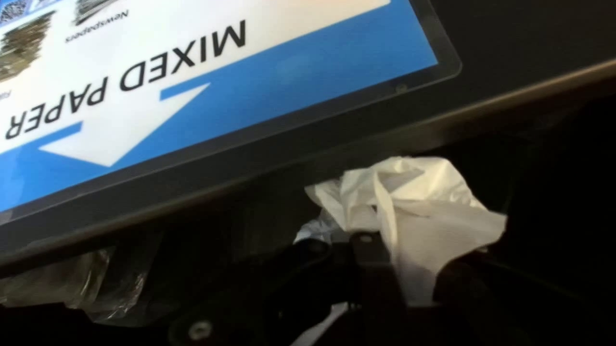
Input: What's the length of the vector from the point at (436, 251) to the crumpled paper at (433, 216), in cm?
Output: 1.4 centimeters.
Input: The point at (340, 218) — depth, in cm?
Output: 13.8 centimeters.
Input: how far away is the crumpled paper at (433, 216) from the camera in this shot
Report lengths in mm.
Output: 132 millimeters.
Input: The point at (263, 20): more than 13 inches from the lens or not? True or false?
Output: False.
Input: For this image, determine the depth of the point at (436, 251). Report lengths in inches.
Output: 4.8 inches.
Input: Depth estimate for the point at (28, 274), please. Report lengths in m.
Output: 0.244 meters.
